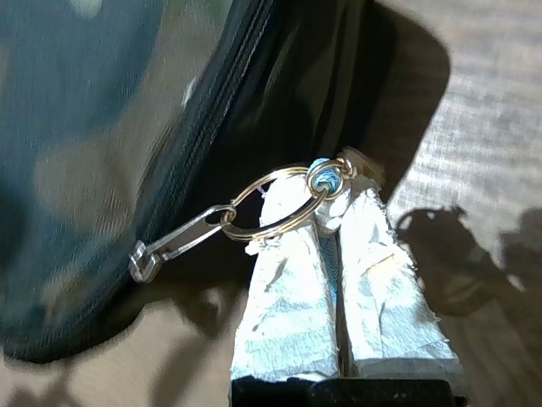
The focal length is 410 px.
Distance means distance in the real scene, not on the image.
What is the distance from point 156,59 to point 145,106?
0.015m

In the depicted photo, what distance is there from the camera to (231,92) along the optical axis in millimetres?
124

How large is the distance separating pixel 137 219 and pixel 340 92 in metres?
0.088

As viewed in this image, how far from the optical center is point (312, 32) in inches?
5.28

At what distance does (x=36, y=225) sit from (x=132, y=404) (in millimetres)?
246

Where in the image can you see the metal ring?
(268,206)

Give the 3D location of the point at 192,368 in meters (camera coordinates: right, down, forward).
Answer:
(-0.061, 0.129, 0.320)

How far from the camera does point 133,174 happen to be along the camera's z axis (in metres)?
0.138

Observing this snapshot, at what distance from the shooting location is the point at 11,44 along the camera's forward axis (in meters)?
0.154

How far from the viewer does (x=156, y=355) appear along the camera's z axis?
0.335 m

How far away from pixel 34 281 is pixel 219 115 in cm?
9.7

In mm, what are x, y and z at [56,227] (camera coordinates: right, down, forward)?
(-78, 9, 151)

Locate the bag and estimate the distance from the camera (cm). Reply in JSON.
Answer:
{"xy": [28, 156], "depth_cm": 15.5}

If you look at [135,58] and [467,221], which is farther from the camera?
[467,221]

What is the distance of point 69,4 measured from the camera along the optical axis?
143mm

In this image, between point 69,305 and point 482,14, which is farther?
point 482,14

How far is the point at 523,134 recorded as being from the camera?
238mm

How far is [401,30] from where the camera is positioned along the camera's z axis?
263mm
